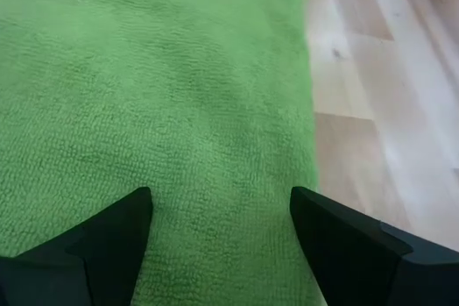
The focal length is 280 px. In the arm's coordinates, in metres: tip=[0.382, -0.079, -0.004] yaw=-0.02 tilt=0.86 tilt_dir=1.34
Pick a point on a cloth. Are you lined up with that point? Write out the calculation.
Cloth: pixel (221, 202)
Where the gripper would land if lowered vertically: (219, 200)
Error right in the picture ≈ 0.001 m
Error up in the picture ≈ -0.001 m
Picture right, in the arm's axes = (cos(yaw), sin(yaw)) = (cos(-0.02), sin(-0.02)) = (1.000, -0.020)
Picture up, in the arm's axes = (-sin(yaw), cos(yaw)) = (0.020, 1.000)
Move = error right * picture right + error up * picture up = 0.001 * (1.000, -0.020) + (-0.001) * (0.020, 1.000) = (0.001, -0.001) m
Goal = tip + move = (0.382, -0.079) + (0.001, -0.001) = (0.383, -0.080) m
Length of the move = sqrt(0.001^2 + (-0.001)^2) = 0.001 m
Lined up (within 0.02 m)? 0.001 < 0.02, so yes
